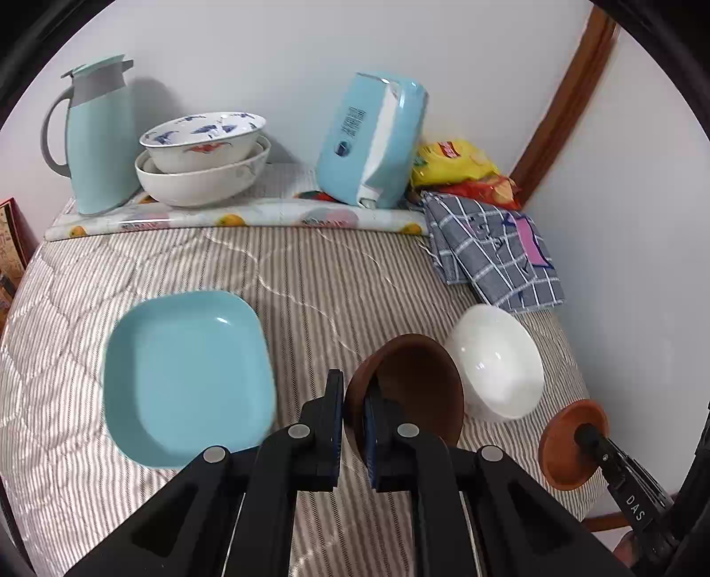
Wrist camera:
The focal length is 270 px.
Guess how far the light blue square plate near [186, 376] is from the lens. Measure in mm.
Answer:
It's about 191 mm away.
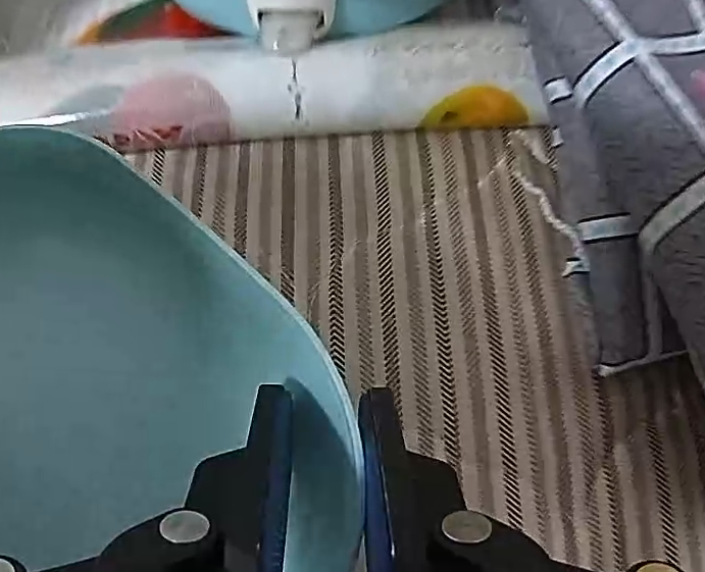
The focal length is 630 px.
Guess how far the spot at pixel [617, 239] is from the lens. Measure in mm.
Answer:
It's about 168 mm away.
